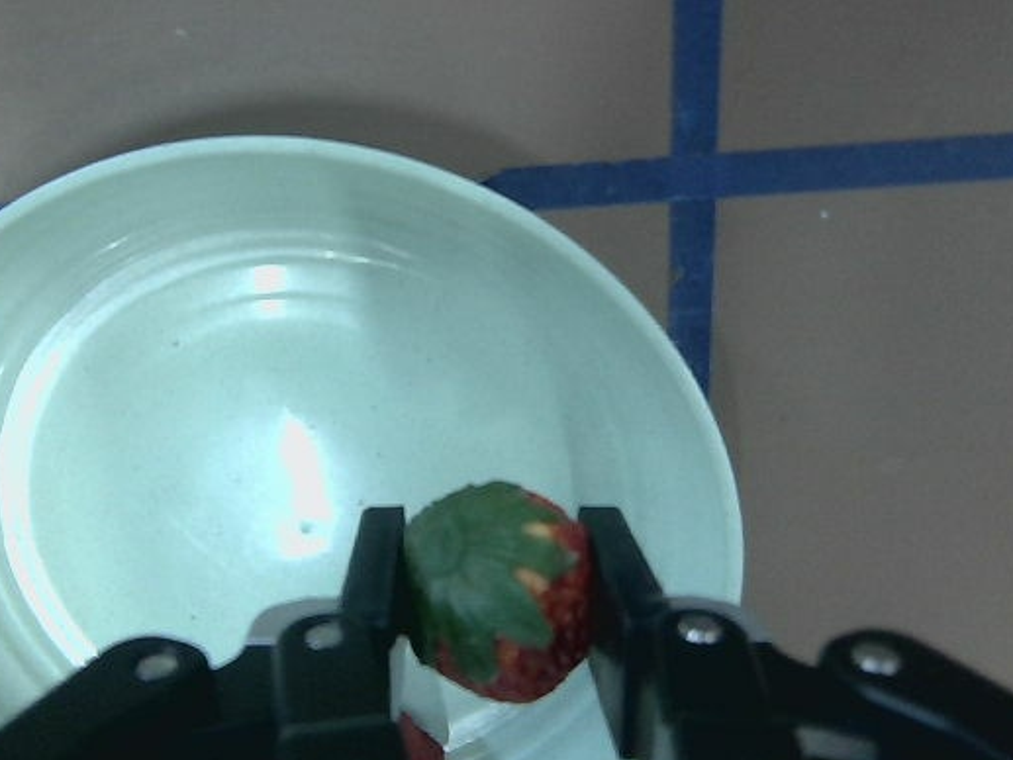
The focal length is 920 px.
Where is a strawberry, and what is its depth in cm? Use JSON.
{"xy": [496, 553], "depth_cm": 13.0}
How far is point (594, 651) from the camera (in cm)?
13.4
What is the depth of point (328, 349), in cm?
20.5
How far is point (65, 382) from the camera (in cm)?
20.7
